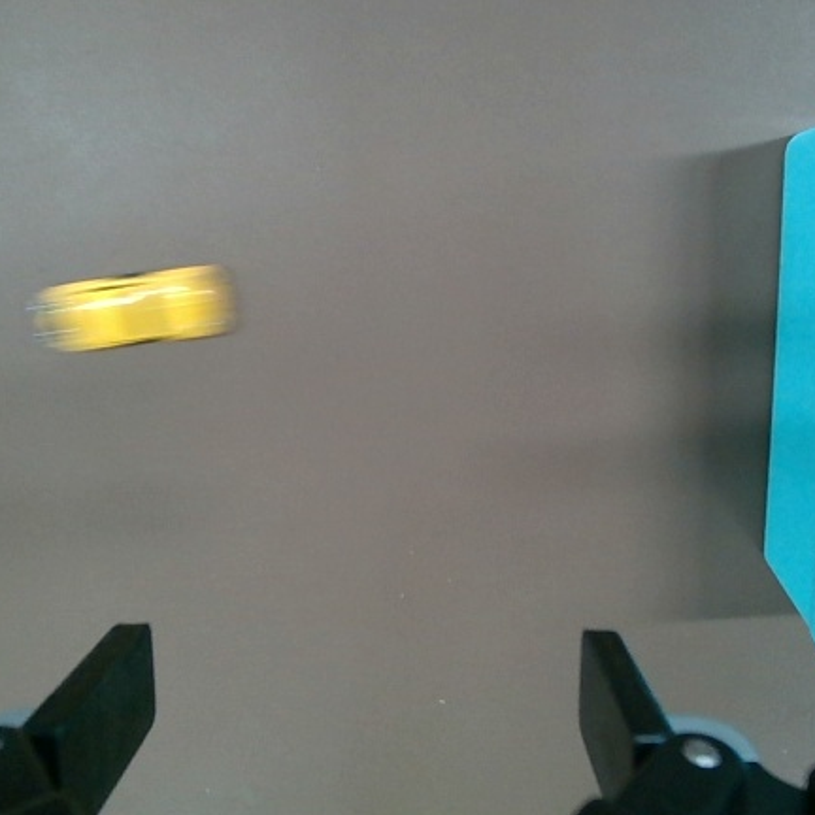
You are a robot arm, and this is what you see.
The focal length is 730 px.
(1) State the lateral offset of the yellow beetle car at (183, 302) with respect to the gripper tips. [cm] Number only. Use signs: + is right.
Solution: -14.7
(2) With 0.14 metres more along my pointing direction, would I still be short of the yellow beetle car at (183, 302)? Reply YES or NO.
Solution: YES.
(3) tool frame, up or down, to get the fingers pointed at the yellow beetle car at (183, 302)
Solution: up
